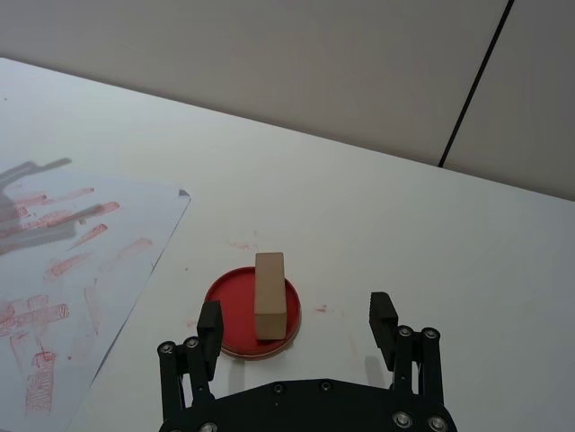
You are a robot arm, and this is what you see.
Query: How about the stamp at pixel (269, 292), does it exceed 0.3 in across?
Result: yes
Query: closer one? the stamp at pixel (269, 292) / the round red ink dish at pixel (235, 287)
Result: the stamp
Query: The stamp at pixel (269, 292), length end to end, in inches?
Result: 2.2 in
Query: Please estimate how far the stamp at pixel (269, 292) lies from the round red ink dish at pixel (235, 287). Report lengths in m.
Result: 0.051 m
